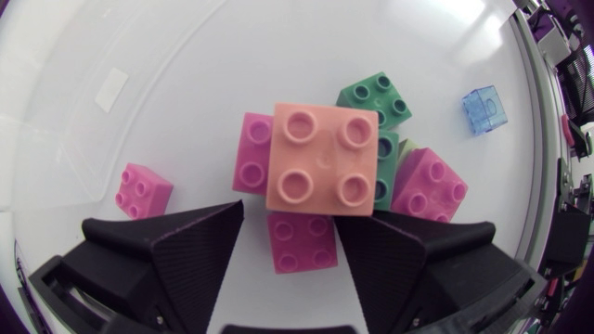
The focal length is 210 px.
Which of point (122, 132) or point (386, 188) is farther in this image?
point (122, 132)

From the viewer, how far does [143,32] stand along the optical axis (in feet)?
0.502

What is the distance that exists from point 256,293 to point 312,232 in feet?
0.198

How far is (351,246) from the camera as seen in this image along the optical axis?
81 mm

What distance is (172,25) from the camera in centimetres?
15.0

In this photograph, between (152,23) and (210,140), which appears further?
(152,23)

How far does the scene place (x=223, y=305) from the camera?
10.5 centimetres

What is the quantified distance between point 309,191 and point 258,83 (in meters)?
0.097

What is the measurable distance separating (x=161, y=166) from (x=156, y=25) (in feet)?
0.484

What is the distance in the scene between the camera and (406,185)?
7.5 centimetres

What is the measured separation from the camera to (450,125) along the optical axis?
0.118 m

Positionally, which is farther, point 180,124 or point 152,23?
point 152,23

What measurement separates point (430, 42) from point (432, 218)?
14.9 cm

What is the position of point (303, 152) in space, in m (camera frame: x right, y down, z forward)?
(0.004, 0.000, 0.059)

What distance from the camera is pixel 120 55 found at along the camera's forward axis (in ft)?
0.494

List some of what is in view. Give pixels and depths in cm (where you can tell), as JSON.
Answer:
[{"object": "red-pink brick", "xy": [302, 243], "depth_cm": 9.2}, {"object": "small pink brick", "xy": [142, 189], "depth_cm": 10.4}, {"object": "see-through blue brick", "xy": [484, 109]}, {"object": "orange brick", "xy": [323, 159], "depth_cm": 5.8}, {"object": "green brick", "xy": [377, 97], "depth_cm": 10.4}]

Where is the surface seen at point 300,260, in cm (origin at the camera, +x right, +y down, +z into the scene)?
(0.6, 5.2, 9.1)

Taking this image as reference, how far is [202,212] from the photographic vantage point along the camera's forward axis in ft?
0.235
